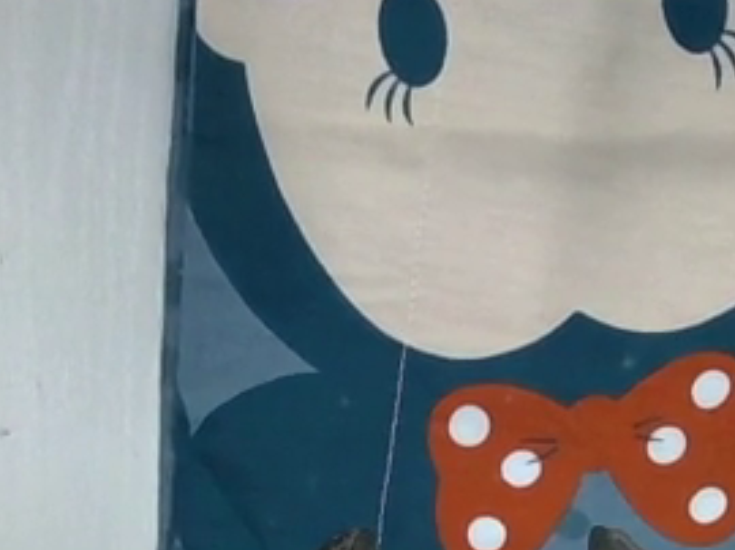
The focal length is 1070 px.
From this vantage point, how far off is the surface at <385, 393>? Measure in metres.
0.236
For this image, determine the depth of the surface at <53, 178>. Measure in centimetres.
22.2
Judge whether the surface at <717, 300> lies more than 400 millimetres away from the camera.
No
